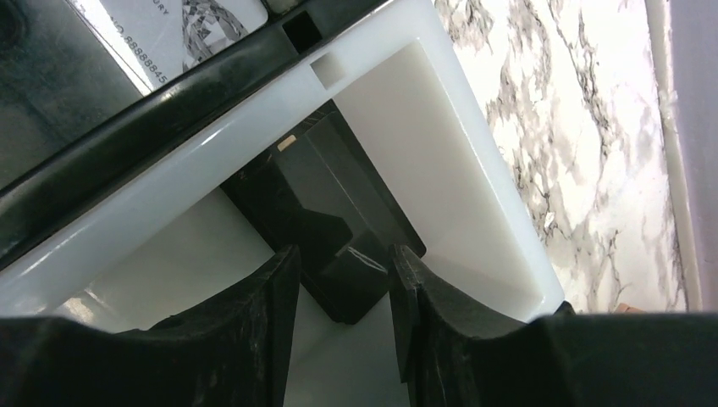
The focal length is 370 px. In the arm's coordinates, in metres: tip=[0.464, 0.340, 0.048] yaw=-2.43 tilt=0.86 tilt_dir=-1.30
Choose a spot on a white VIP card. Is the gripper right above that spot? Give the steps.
White VIP card: pixel (160, 36)
Where the gripper would land: (329, 243)
Error right in the image ≈ -0.062 m
Error up in the image ≈ 0.081 m
Image right, in the arm's axes = (cos(yaw), sin(yaw)) = (cos(-2.43), sin(-2.43)) = (-0.757, -0.653)
Image up, in the arm's axes = (-sin(yaw), cos(yaw)) = (0.653, -0.757)
Move = error right × image right + error up × image up = -0.062 × (-0.757, -0.653) + 0.081 × (0.653, -0.757) = (0.100, -0.021) m
New position = tip + move = (0.464, 0.340) + (0.100, -0.021) = (0.564, 0.319) m
Length of the move = √(0.100² + (-0.021)²) = 0.102 m
Lined up (within 0.02 m)? 0.102 ≥ 0.02, so no
